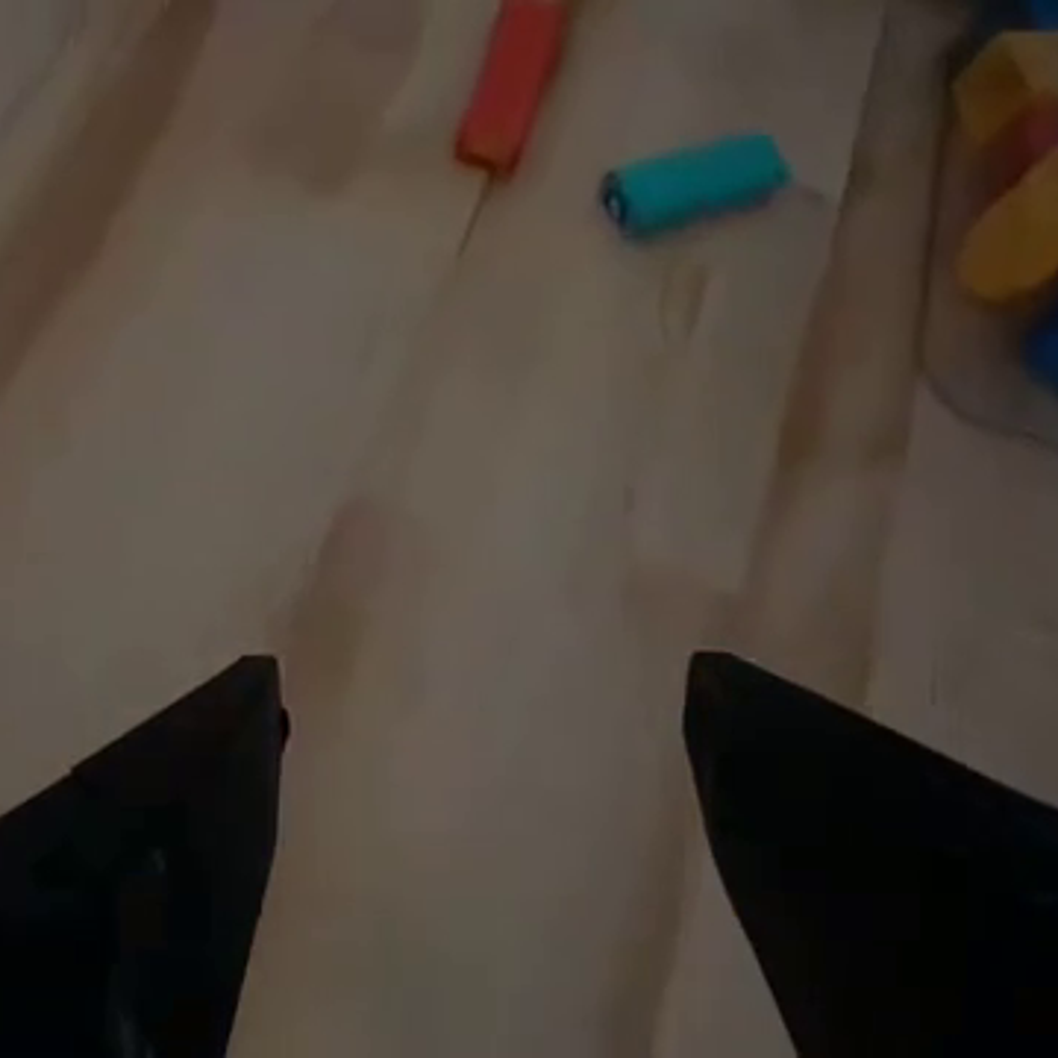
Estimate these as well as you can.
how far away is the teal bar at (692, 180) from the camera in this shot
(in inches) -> About 14.3 in
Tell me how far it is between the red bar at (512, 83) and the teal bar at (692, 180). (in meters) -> About 0.079 m
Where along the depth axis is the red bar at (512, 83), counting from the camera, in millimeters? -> About 368 mm
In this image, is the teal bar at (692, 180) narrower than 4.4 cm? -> Yes
